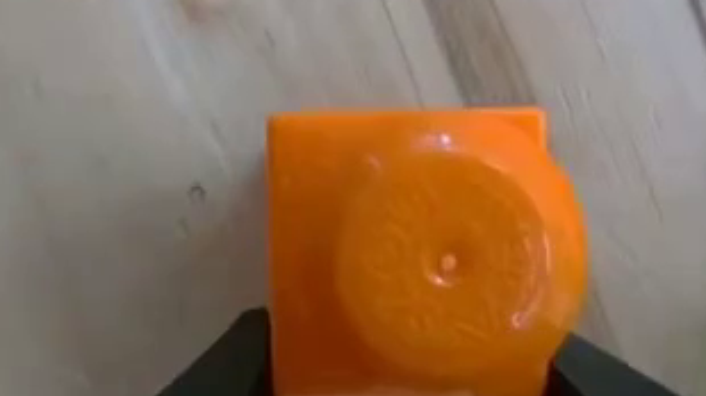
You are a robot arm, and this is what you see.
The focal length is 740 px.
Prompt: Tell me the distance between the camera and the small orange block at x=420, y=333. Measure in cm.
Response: 6.6

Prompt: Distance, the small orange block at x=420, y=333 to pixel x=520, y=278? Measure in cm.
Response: 1.0

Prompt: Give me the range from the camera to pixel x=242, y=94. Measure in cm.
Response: 11.5

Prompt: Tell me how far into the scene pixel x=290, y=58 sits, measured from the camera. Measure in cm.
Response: 11.7

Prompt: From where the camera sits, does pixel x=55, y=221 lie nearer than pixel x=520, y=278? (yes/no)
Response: No.

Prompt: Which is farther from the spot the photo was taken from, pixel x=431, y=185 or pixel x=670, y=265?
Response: pixel x=670, y=265

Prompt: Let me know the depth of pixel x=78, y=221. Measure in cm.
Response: 11.1

